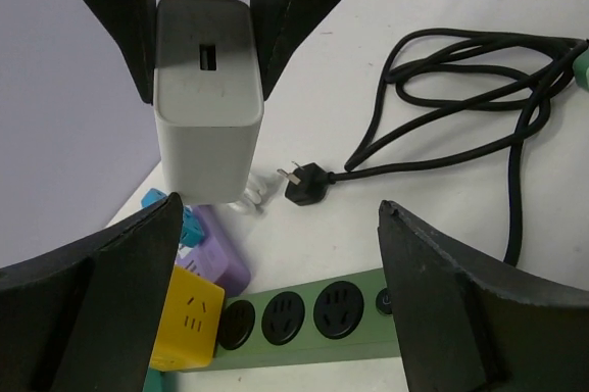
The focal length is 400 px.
Which way should the camera pan to push the yellow cube seen at (x=185, y=344) further from the centre of the view, right or left?
[1] left
[2] right
Answer: 2
If this photo were printed on thin paper and viewed from the front, which side would the yellow cube seen at (x=185, y=344) be on, right or left?
[1] left
[2] right
Answer: 1
A person stands across from the camera looking straight at it. To that person, is the white plug seen at (x=207, y=76) on the right or left side of the green power strip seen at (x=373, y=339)?
[1] right
[2] left
Answer: 1
In the camera image, if the gripper moves a little to the left, is it moving toward or away from the green power strip?
[1] toward
[2] away from
Answer: 2
If a background remover erased everything farther away than the nearer of the black plug seen at (x=309, y=183) and the white plug seen at (x=207, y=76), would the black plug seen at (x=309, y=183) survive?
[1] yes
[2] no
Answer: 2
To increase the gap between the white plug seen at (x=207, y=76) and the black plug seen at (x=309, y=183) by moving only the white plug seen at (x=207, y=76), do I sweep it right or left in the image?
[1] right
[2] left
Answer: 2
